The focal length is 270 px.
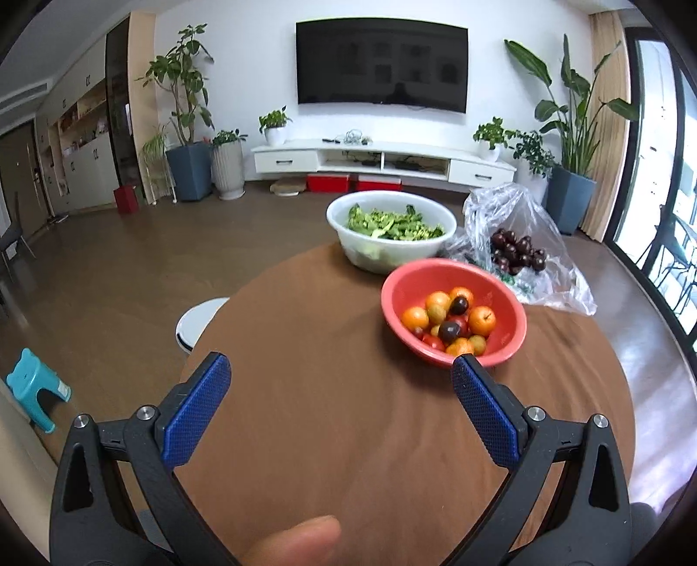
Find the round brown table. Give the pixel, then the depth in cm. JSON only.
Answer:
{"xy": [331, 392], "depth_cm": 28.2}

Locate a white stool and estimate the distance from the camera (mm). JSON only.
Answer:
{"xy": [198, 320], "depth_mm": 590}

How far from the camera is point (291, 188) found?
6.937 feet

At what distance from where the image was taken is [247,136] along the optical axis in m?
2.017

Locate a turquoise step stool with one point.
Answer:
(32, 391)

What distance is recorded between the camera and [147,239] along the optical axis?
165.1 centimetres

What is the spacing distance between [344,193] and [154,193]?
2.026 meters

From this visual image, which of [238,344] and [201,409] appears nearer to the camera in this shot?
[201,409]

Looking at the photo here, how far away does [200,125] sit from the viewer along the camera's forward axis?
1.944m

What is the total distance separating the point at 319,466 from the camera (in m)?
0.211

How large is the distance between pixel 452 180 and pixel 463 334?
1.782 m

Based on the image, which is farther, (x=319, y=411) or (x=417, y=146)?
(x=417, y=146)

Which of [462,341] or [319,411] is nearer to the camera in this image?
[319,411]

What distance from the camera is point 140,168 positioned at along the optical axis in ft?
6.651

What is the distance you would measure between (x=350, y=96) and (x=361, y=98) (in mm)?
94

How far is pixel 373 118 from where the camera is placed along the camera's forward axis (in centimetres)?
188.7

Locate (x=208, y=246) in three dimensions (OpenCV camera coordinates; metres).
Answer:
(-0.820, -0.207, 1.520)

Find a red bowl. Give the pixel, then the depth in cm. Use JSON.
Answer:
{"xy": [403, 285], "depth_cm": 36.5}

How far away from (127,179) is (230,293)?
2493 mm

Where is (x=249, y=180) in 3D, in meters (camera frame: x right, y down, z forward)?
(-0.863, -0.950, 2.345)

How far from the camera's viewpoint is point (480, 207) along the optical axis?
408 mm
